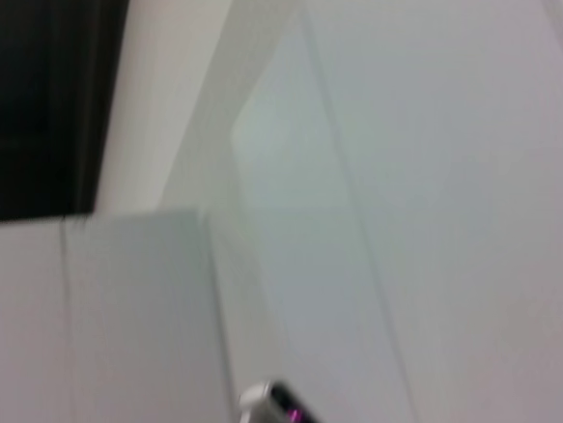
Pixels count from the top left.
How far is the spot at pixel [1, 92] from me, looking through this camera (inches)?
152.7

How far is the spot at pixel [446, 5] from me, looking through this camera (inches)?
26.2

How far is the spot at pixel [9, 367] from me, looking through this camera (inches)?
57.5

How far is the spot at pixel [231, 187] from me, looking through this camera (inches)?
58.6

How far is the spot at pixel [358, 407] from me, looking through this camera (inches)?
34.4

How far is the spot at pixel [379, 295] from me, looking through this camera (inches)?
32.0

